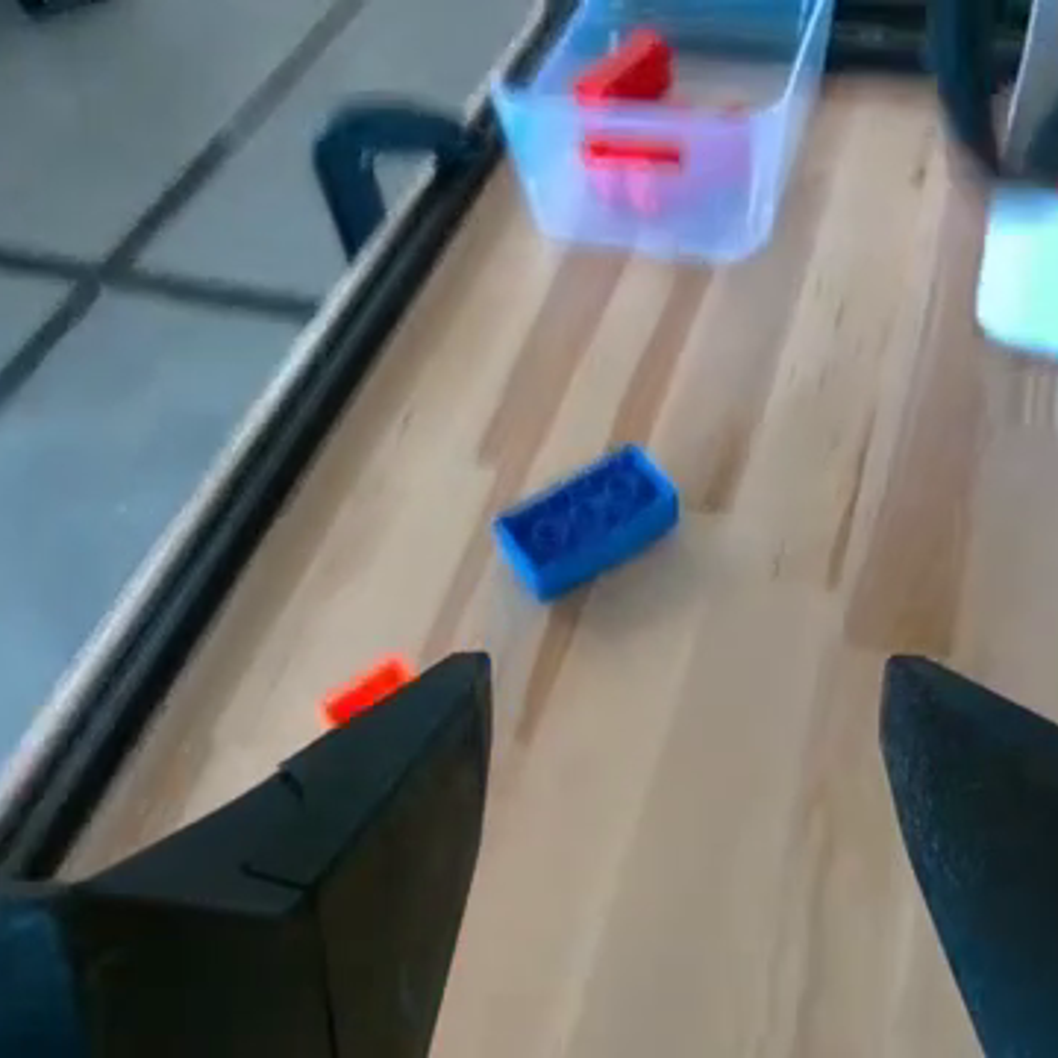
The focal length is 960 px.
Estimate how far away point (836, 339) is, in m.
0.432
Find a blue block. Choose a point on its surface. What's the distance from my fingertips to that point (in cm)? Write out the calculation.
Where the fingertips would meet: pixel (703, 704), depth ≈ 11.0 cm
Blue block: pixel (603, 512), depth ≈ 36.2 cm
Ahead = object depth - fingertip depth = 36.2 - 11.0 = 25.2 cm
Right of the fingertips ≈ -1.4 cm
Down from the fingertips ≈ -2.9 cm
Straight-line distance = sqrt(ahead^2 + right^2 + down^2) = sqrt(25.2^2 + (-1.4)^2 + (-2.9)^2) = 25.4 cm
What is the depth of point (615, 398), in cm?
42.2
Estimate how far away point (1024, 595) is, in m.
0.346
